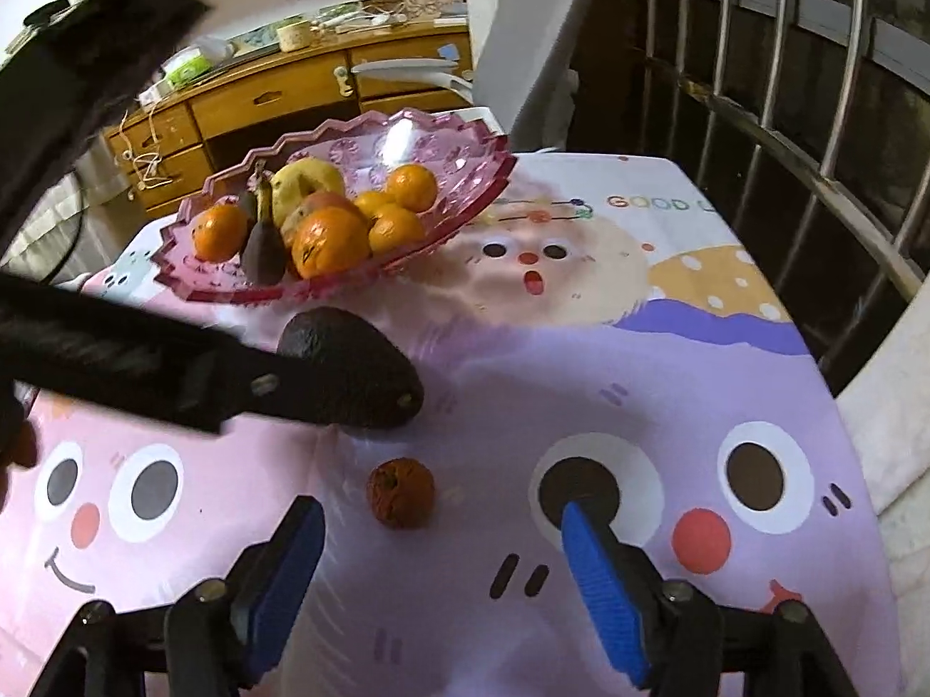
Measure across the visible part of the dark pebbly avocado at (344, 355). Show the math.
Real size ≈ 7.2 cm
Edges: (313, 308), (391, 428)
Size in the image = √((391 - 313)² + (428 - 308)²) = 143 px
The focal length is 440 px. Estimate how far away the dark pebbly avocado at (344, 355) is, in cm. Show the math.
Distance from the camera = focal length × real size / size in the image = 440 × 7.2 / 143 = 22.2 cm
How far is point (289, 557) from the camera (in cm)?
8.9
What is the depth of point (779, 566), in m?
0.155
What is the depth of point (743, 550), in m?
0.165
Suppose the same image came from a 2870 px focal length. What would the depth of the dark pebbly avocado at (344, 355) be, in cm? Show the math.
Distance from the camera = focal length × real size / size in the image = 2870 × 7.2 / 143 = 144.5 cm
